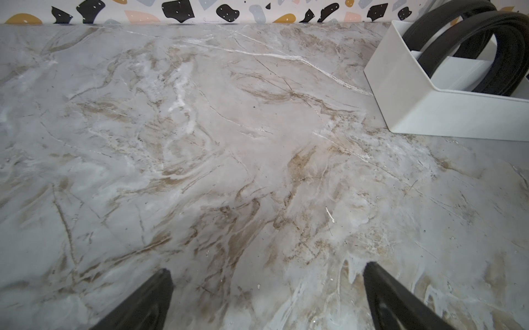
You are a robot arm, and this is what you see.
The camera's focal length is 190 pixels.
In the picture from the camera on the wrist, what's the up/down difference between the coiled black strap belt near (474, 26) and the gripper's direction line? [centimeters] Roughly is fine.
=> up by 13
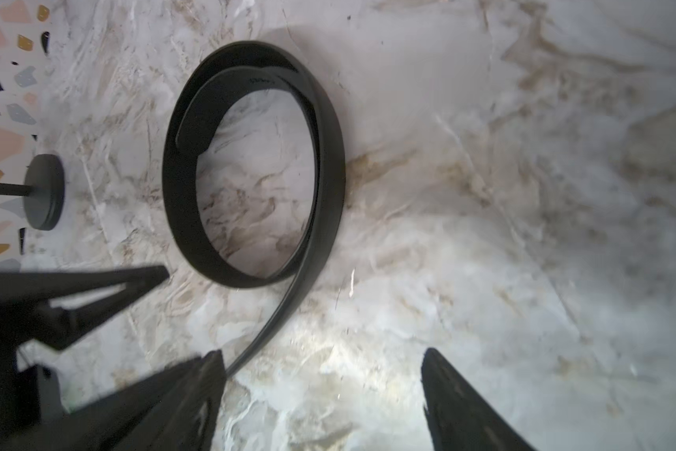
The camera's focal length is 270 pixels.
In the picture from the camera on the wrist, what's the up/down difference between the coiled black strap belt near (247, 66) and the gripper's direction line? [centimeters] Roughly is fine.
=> up by 9
